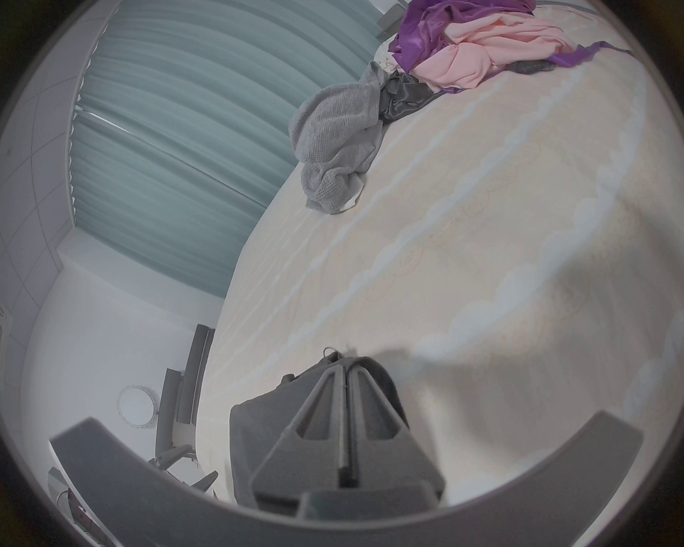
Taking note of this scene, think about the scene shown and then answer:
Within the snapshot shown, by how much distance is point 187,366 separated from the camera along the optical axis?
155.9 cm

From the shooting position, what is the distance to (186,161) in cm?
103.6

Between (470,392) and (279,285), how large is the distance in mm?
295

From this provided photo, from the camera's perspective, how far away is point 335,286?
0.181 m

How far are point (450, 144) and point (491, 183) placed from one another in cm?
7.1

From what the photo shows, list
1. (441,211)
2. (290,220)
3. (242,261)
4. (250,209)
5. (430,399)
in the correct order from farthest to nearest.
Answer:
(250,209) → (242,261) → (290,220) → (441,211) → (430,399)

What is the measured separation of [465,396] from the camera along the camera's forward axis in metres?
0.066

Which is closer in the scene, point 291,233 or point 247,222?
point 291,233

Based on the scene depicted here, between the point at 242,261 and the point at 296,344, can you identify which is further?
the point at 242,261

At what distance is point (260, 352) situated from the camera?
0.865 ft

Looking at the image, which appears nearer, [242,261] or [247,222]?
[242,261]

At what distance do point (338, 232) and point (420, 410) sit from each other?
7.47 inches

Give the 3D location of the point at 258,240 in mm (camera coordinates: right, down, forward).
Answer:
(-380, -152, 794)

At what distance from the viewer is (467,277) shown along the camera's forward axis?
0.292 feet

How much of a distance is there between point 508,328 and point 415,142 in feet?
0.677

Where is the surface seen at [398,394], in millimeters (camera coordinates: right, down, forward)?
(33, 69, 92)

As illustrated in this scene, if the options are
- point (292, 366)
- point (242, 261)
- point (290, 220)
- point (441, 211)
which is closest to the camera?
point (441, 211)

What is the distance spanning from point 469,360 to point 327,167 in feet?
0.753

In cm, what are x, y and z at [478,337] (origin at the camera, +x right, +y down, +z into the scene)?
(6.6, 3.1, 7.4)

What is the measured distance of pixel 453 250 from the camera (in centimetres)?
10.1

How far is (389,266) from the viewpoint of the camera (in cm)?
13.7

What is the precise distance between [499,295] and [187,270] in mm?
2639

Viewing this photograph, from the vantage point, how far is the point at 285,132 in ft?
3.498
